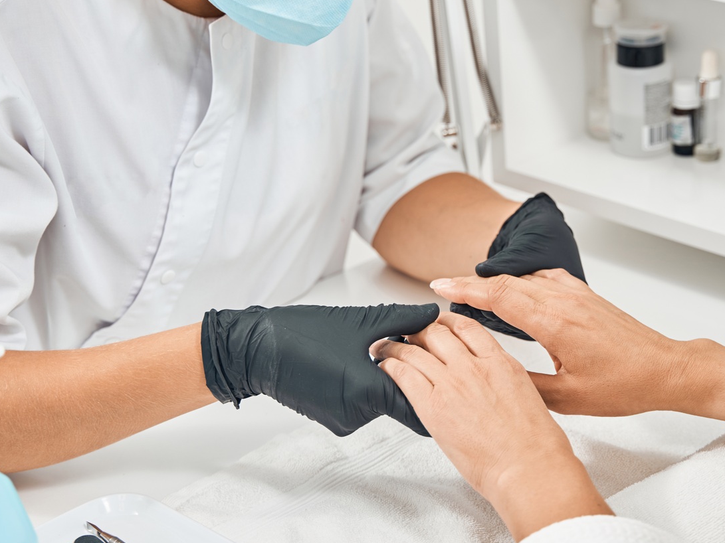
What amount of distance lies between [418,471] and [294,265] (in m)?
0.41

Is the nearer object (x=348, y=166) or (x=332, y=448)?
(x=332, y=448)

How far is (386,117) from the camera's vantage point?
1.40 meters

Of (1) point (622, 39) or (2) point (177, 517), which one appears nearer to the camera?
(2) point (177, 517)

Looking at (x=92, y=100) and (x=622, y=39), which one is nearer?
(x=92, y=100)

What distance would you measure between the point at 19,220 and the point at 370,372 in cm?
35

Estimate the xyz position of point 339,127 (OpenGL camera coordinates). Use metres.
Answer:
(-0.03, 0.17, -1.34)

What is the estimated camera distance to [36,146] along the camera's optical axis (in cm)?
108

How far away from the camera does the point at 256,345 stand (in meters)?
1.01

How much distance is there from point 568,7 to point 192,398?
30.6 inches

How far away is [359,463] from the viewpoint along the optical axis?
1.03 meters

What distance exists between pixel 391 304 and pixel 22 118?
392 mm

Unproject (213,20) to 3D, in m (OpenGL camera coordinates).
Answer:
(-0.15, 0.26, -1.20)

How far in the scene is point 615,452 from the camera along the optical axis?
1035 mm

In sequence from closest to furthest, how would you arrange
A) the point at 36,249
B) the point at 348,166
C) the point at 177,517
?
the point at 177,517, the point at 36,249, the point at 348,166

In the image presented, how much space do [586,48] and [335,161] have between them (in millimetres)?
432

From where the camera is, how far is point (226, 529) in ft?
3.17

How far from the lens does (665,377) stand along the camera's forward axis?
3.39 ft

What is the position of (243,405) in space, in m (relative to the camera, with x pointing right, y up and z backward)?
(-0.12, -0.13, -1.16)

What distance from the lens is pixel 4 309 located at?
105 centimetres

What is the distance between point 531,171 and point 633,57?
0.63 feet

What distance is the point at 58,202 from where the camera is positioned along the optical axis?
112cm

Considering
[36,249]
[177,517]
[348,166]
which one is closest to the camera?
[177,517]
